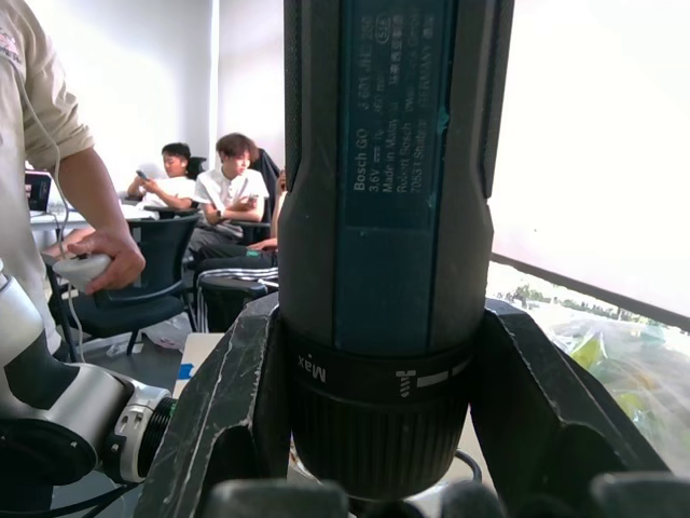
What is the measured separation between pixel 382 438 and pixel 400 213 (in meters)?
0.041

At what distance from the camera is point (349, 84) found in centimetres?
6.0

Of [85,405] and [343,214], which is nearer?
[343,214]

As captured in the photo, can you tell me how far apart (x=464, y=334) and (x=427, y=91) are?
40 millimetres

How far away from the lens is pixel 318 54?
6.0 cm

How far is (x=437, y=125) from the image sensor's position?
0.060 meters

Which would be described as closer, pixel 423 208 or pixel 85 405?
pixel 423 208

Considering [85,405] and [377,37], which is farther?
[85,405]

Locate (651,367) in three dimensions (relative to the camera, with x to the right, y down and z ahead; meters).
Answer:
(0.427, 0.157, 0.596)

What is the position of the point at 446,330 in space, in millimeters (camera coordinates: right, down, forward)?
(16, 12, 70)

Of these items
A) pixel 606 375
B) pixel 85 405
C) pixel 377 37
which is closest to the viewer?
pixel 377 37

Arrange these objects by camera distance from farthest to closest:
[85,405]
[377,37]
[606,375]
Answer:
1. [606,375]
2. [85,405]
3. [377,37]

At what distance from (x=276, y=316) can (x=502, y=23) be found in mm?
60

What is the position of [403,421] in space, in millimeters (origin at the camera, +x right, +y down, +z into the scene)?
(9, 29, 74)

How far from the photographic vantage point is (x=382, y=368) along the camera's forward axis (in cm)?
6.9

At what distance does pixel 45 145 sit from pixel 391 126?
0.872 metres

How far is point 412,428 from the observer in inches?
2.96

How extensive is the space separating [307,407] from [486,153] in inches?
2.11

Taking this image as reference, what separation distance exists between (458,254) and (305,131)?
0.030m

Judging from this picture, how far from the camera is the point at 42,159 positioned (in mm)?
735

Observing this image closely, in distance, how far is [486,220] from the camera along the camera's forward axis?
2.68 inches

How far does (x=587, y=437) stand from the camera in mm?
57

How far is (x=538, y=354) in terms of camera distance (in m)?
0.066
